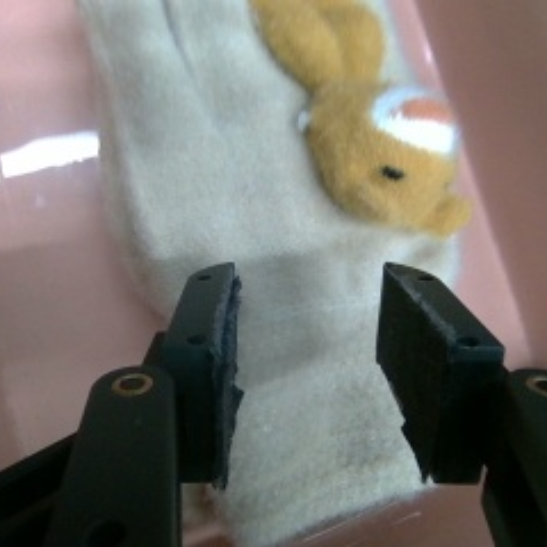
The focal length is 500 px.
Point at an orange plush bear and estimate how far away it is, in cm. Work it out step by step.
Position in the image: (374, 124)
Edges: (306, 136), (418, 89)
Span in pixels = √((418 − 306)² + (136 − 89)²) = 121 px
Actual span ≈ 2.9 cm
Depth = focal length × actual span / span in pixels = 500 × 2.9 / 121 = 12.0 cm
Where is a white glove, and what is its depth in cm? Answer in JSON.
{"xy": [215, 192], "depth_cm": 11.8}
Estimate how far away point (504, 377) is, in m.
0.070
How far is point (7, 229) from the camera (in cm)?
14.6
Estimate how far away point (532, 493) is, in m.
0.060
